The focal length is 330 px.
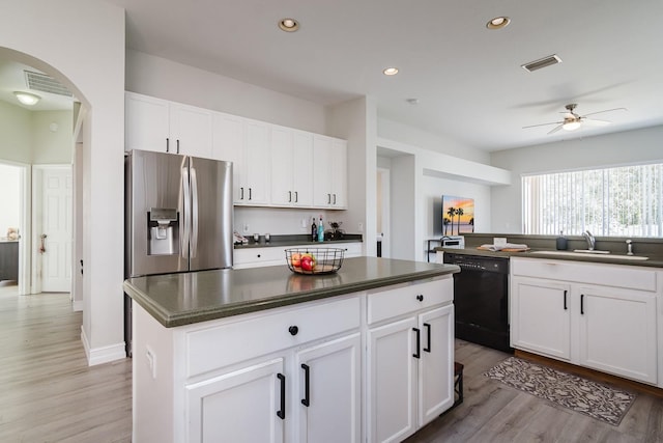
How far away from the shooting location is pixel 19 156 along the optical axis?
5.35 meters

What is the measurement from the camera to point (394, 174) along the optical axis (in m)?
5.86

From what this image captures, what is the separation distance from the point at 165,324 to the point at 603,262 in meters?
2.96

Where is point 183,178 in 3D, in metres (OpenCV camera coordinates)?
(-1.32, -0.38, 2.96)

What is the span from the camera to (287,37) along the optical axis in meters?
3.12

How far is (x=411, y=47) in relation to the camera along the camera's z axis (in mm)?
3303

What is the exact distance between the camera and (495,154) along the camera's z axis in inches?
322

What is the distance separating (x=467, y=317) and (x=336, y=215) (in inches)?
90.9

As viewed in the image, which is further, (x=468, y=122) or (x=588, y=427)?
(x=468, y=122)

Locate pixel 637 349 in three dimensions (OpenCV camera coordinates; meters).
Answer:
(2.21, 0.92, 2.39)

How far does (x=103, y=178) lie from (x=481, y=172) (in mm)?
6641

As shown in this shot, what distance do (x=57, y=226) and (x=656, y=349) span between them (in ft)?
25.6

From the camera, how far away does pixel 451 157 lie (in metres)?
6.20

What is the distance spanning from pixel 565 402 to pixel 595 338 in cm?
65

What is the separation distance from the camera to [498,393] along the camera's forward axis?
233cm

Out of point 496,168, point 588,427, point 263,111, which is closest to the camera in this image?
point 588,427

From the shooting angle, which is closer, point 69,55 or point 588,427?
point 588,427

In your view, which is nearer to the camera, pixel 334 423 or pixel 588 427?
pixel 334 423

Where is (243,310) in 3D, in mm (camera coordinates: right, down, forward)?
(-290, 295, 1097)

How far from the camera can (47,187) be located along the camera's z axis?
18.5 feet

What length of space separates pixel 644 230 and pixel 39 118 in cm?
1085

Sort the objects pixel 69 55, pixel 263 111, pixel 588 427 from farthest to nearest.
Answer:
pixel 263 111 → pixel 69 55 → pixel 588 427

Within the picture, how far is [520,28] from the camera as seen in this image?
117 inches
